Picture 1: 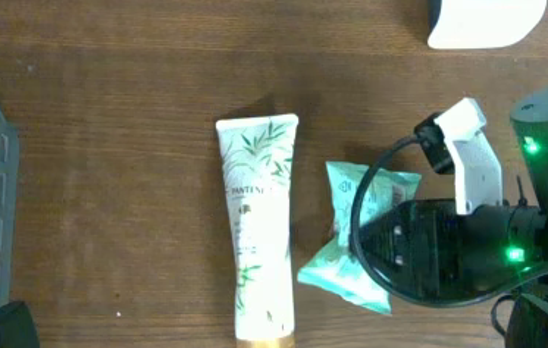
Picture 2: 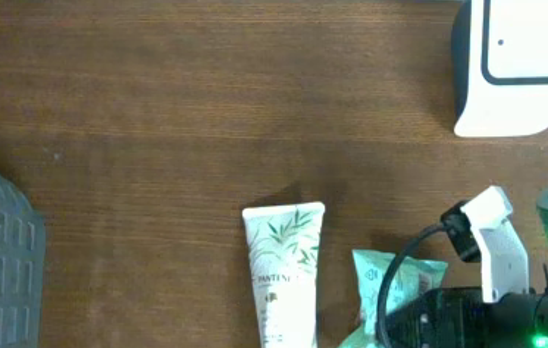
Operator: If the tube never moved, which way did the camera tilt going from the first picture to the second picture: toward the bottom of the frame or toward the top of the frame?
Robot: Toward the top of the frame.
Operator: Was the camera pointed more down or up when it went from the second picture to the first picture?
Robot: Down.
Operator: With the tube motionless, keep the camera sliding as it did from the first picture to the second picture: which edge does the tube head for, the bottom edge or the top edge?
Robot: The bottom edge.
